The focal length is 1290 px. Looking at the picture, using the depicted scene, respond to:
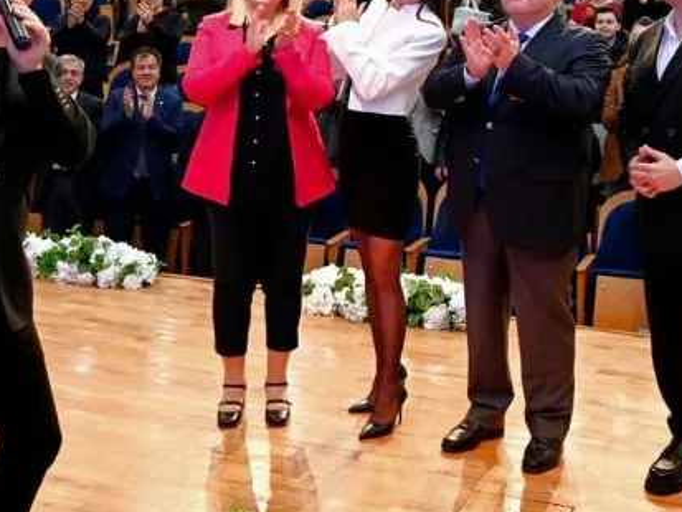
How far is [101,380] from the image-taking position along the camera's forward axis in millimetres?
4040

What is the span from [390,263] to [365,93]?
1.53 feet

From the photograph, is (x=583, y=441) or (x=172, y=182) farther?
(x=172, y=182)

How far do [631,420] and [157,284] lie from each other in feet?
7.18

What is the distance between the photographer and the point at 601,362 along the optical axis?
169 inches

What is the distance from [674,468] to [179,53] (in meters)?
5.15

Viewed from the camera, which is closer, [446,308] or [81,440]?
[81,440]

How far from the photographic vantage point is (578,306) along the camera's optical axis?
4.84 metres

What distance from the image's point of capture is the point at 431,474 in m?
3.30

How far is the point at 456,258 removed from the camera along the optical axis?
16.4 feet

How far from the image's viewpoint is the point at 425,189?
226 inches

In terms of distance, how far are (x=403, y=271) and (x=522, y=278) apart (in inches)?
81.6

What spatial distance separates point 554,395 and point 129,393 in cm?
132

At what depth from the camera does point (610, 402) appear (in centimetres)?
389

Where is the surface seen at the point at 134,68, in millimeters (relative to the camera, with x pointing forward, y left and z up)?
(5525, 888, 807)

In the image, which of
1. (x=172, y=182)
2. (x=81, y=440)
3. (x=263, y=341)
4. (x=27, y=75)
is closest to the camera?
(x=27, y=75)

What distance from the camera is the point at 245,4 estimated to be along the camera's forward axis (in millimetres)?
3207

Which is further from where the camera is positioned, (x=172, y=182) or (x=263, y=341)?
(x=172, y=182)

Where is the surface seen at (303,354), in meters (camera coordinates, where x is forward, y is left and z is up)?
(4.31, 0.13, -0.32)

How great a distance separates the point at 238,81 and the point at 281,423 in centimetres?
98

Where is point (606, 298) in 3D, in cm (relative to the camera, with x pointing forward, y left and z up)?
(479, -98, -15)

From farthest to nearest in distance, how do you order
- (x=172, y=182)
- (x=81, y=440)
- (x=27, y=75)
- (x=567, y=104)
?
(x=172, y=182)
(x=81, y=440)
(x=567, y=104)
(x=27, y=75)

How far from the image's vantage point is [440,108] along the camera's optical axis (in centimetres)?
321
